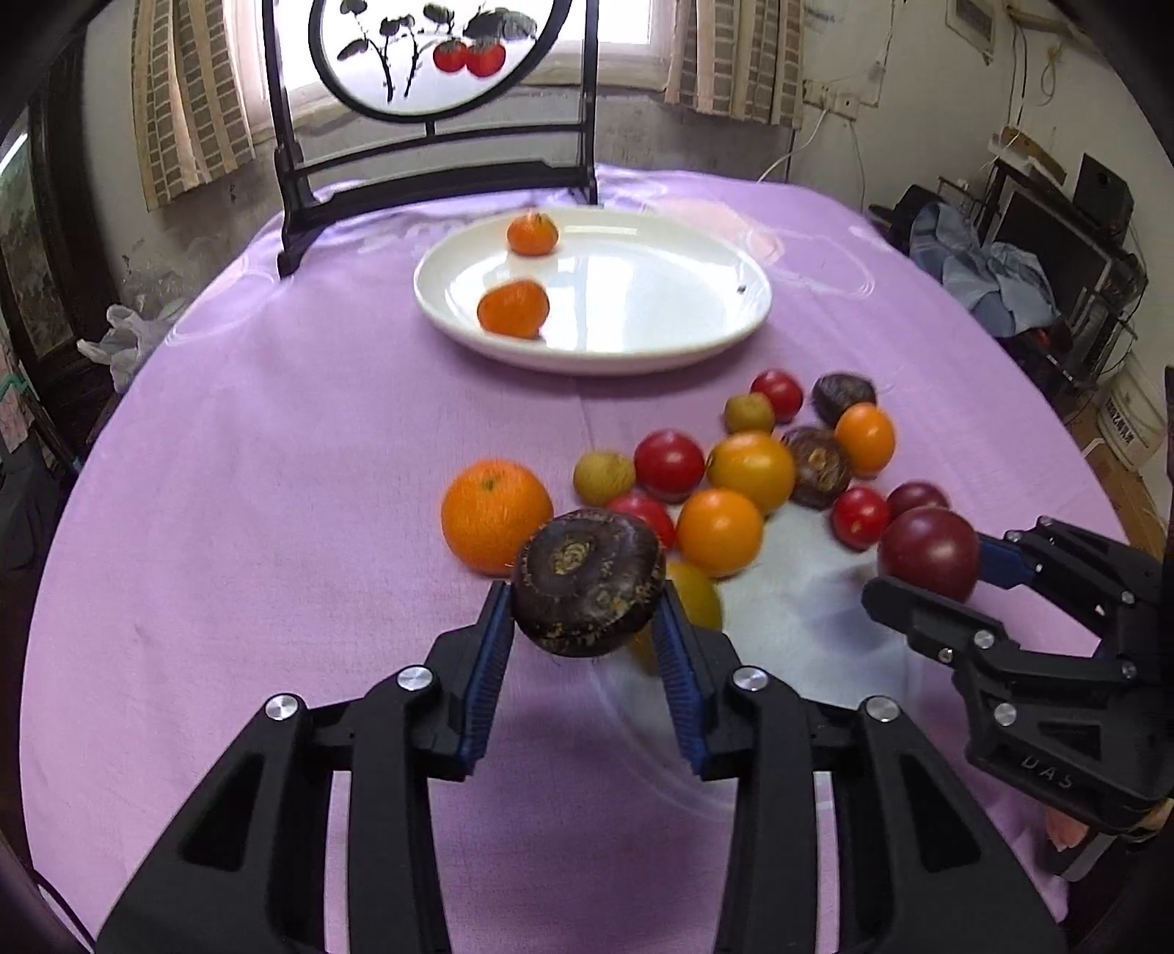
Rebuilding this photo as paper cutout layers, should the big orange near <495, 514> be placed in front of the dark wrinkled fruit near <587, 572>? No
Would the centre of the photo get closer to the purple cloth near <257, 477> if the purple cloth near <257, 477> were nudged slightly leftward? No
